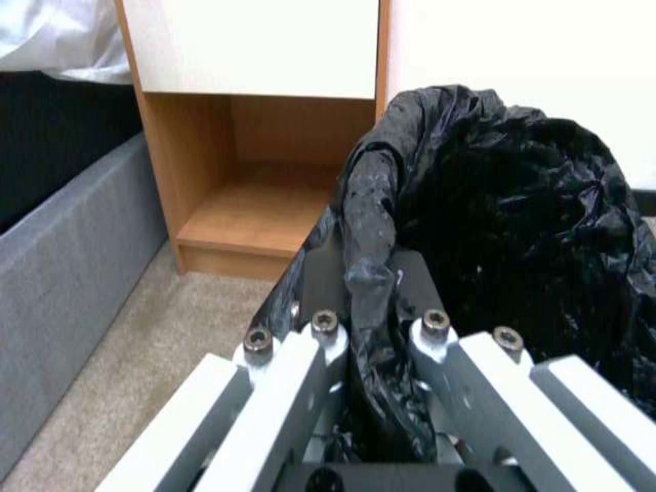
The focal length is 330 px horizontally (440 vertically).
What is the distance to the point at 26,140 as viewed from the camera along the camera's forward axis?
45.1cm

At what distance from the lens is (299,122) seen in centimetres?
80.6

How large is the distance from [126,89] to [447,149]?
63.9 cm

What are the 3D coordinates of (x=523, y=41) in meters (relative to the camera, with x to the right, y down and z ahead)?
(0.410, -0.318, 0.687)

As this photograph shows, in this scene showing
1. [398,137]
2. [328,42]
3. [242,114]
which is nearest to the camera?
[398,137]

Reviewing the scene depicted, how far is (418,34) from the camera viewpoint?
2.348ft

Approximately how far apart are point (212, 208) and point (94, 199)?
213mm

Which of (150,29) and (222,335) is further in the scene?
(222,335)

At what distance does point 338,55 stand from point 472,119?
30.7cm

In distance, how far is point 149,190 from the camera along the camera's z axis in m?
0.669

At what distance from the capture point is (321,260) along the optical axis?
0.122m

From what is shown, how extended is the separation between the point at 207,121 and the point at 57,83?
0.865 feet

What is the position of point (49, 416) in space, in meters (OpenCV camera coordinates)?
(-0.381, 0.176, 0.457)

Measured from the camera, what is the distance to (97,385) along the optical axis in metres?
0.495

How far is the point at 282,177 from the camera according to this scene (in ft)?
2.596

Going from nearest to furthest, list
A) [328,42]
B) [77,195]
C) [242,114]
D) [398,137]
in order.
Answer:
[398,137], [328,42], [77,195], [242,114]

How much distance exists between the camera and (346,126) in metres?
0.788

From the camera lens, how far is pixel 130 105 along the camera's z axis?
628mm

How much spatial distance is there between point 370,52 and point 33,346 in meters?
0.526

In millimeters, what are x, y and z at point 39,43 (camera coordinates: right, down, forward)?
(-351, -186, 406)

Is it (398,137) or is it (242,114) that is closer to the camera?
(398,137)

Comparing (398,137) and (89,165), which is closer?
(398,137)

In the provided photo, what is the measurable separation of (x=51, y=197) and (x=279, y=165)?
18.01 inches
